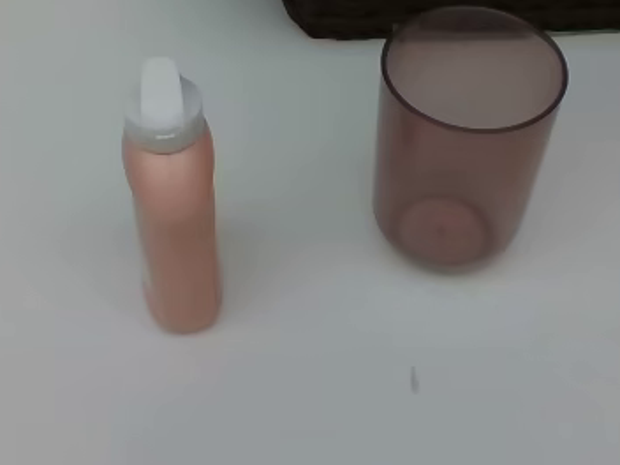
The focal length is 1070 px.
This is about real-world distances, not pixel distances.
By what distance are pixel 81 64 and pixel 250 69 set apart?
0.086m

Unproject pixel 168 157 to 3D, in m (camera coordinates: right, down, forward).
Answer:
(-0.050, -0.026, 0.372)

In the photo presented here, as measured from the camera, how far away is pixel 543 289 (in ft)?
1.512

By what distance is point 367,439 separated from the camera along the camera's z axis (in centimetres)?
41.7

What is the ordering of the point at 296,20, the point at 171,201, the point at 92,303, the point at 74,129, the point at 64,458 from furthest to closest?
the point at 296,20 → the point at 74,129 → the point at 92,303 → the point at 64,458 → the point at 171,201

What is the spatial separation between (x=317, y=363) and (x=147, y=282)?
7.6cm

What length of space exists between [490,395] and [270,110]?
178 millimetres

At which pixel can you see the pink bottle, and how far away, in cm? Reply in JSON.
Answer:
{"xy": [171, 205], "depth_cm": 38.0}

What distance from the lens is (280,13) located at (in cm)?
56.4

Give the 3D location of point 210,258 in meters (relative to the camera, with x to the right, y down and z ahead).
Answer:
(-0.039, 0.010, 0.417)

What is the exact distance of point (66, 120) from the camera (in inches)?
20.21

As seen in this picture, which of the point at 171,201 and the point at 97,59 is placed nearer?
the point at 171,201

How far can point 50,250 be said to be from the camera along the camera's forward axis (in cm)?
46.7

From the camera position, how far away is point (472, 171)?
39.9cm

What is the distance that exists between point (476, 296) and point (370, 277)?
4.5 cm

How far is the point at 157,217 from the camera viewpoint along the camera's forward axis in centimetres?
38.4

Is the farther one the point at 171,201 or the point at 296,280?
the point at 296,280

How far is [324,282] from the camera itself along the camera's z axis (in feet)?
1.509
